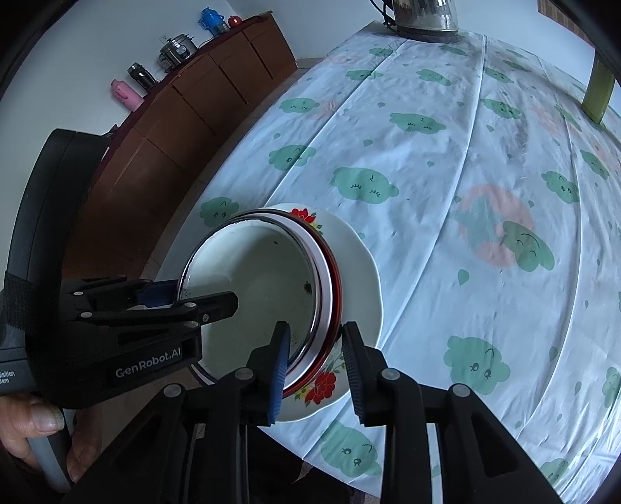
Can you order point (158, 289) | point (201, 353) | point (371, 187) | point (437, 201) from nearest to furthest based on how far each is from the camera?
point (201, 353), point (158, 289), point (437, 201), point (371, 187)

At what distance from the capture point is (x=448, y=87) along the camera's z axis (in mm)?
241

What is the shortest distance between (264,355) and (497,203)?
9.58 inches

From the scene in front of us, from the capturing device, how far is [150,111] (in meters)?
1.065

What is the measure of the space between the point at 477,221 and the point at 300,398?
216 millimetres

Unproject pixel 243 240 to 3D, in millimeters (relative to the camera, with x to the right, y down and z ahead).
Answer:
(-48, -18, 161)

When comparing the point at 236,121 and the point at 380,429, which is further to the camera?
the point at 236,121

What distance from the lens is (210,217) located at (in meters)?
0.291

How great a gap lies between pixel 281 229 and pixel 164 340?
8.8 centimetres

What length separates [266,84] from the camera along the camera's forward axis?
170.0cm

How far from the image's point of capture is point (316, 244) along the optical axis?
0.129 meters

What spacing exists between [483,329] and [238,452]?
0.195m

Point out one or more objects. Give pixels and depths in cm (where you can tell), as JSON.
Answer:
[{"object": "wooden sideboard", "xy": [202, 101], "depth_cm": 134.5}, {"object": "dark red-rimmed bowl", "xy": [336, 294], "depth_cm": 12.0}, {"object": "kettle", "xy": [422, 15]}, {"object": "white flowered plate", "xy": [360, 271], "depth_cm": 16.5}, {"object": "white enamel bowl", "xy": [264, 279], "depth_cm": 17.2}]

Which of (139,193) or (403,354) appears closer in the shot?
(403,354)

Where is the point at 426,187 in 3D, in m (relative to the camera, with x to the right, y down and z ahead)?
(0.113, -0.080, 0.209)

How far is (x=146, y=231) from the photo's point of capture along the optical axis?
58.58 inches

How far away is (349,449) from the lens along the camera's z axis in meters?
0.160

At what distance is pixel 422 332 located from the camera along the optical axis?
0.174 meters
